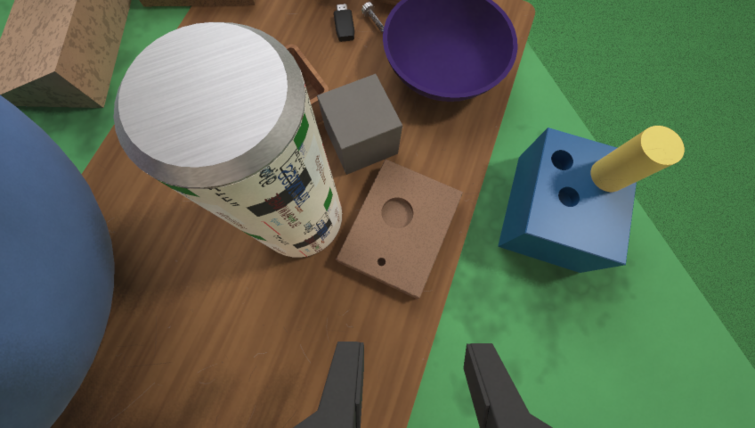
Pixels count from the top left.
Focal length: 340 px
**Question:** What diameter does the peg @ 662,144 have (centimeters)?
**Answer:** 1.9

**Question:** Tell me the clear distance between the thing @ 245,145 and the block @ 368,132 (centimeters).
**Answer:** 1.4

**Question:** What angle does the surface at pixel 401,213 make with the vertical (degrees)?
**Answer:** 90

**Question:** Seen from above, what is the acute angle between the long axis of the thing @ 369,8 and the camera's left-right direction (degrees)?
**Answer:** 59

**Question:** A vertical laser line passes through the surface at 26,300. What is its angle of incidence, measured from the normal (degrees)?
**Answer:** 88

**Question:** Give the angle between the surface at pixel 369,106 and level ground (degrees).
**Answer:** 0

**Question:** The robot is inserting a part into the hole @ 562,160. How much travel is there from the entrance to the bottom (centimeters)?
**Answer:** 1.1

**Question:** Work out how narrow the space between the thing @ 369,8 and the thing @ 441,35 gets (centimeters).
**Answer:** 1.4

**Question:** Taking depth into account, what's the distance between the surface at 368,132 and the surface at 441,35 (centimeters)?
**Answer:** 11.8

